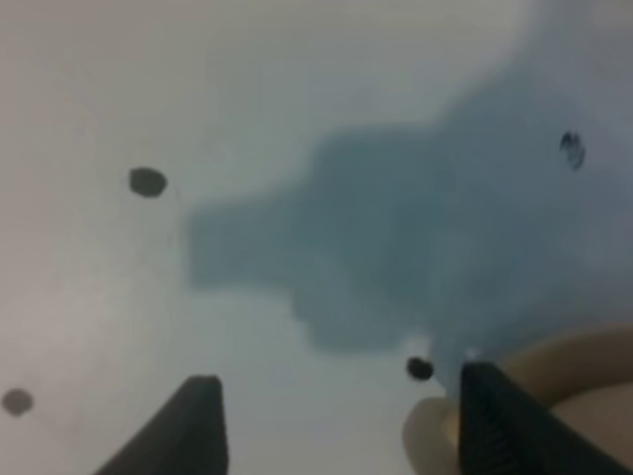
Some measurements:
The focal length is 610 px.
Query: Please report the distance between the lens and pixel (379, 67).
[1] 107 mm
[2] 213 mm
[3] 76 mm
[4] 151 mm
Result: [4]
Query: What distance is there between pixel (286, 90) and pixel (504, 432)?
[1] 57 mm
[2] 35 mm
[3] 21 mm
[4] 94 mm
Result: [4]
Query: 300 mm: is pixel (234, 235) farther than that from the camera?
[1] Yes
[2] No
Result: [2]
